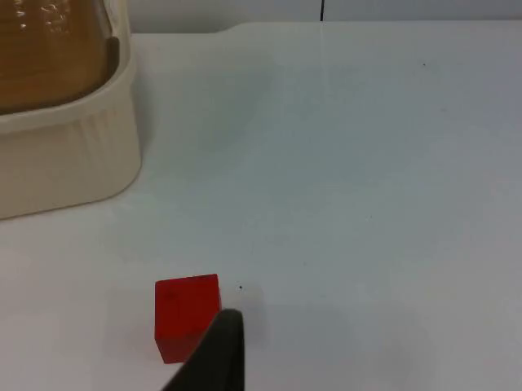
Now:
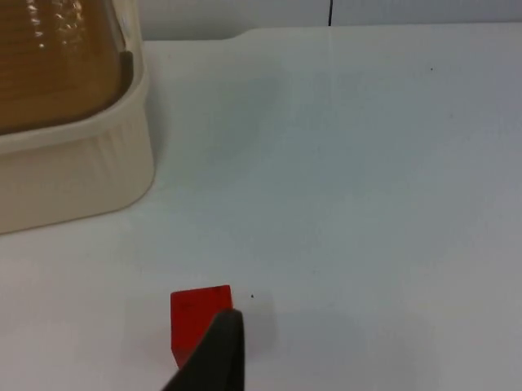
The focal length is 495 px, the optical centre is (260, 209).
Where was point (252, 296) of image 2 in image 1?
[240, 287]
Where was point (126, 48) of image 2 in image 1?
[113, 34]
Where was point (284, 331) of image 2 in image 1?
[272, 323]
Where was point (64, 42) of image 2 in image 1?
[48, 23]
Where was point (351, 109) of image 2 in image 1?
[342, 103]
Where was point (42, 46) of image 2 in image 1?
[24, 26]
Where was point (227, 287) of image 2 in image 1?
[215, 276]
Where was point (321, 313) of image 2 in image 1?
[310, 305]
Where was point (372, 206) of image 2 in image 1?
[363, 198]
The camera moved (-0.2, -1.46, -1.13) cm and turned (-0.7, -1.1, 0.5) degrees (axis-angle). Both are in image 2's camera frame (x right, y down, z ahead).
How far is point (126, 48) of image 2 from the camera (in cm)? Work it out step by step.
In image 1: (113, 34)
Lens distortion: small
Corrected for the turn = (113, 34) rotated by (0.7, 1.1, -0.5) degrees = (121, 29)
Parallax in y = 29 - 48 = -19 px
Pixels from centre = 29 - 209 = -180 px
Depth = (focal length * move down - pixels from centre * move ahead) / parallax = (495 * (-1.46) - (-180) * (-1.13)) / (-19) = (-722.7 - 203.4) / (-19) = -926.1 / (-19) = 48.7 cm
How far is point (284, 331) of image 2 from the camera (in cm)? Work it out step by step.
In image 1: (272, 323)
Lens distortion: small
Corrected for the turn = (272, 323) rotated by (0.7, 1.1, -0.5) degrees = (282, 317)
Parallax in y = 317 - 331 = -14 px
Pixels from centre = 317 - 209 = 108 px
Depth = (focal length * move down - pixels from centre * move ahead) / parallax = (495 * (-1.46) - 108 * (-1.13)) / (-14) = (-722.7 - (-122.04)) / (-14) = -600.66 / (-14) = 42.9 cm
